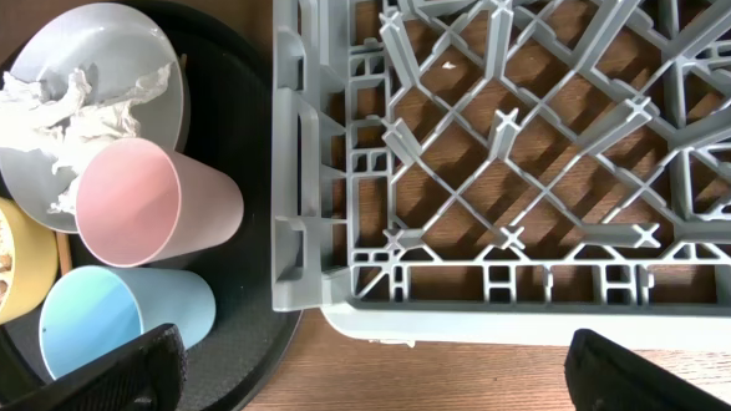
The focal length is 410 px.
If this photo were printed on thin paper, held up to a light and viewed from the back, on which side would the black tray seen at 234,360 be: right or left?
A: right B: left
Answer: A
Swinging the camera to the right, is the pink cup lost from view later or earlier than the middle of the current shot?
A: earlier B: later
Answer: A
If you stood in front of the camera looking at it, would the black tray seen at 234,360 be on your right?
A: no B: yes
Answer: B
